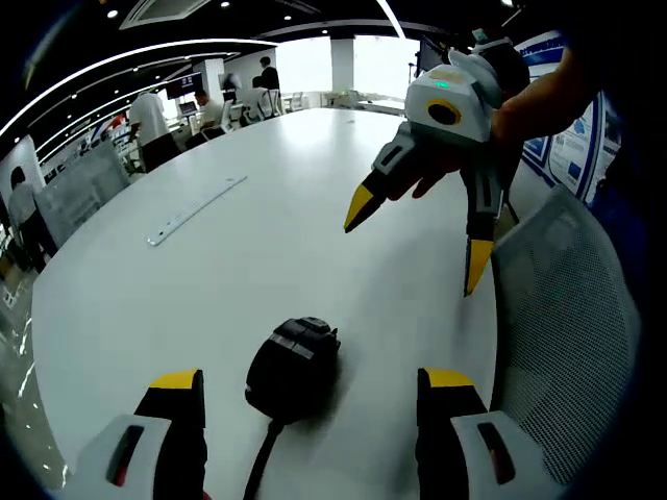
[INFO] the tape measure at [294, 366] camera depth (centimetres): 13.2
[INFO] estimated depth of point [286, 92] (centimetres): 436.5
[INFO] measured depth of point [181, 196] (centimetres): 48.1
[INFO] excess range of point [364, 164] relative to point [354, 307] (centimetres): 31.6
